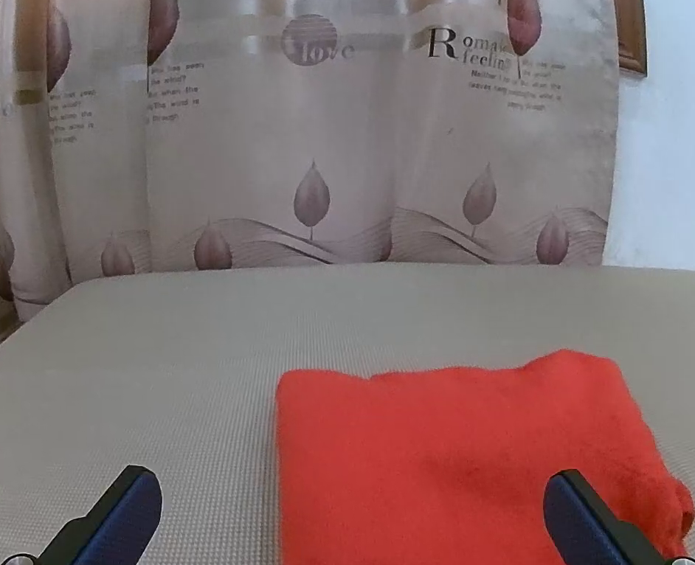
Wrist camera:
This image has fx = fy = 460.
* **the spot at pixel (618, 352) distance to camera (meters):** 0.399
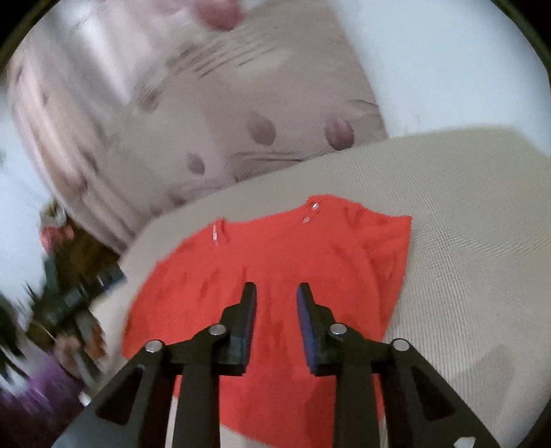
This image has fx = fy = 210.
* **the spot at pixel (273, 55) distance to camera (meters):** 0.285
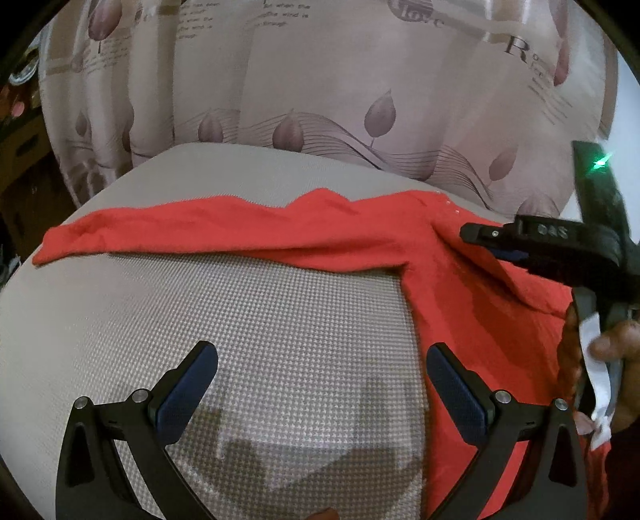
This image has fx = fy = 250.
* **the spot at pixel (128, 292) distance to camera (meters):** 0.151
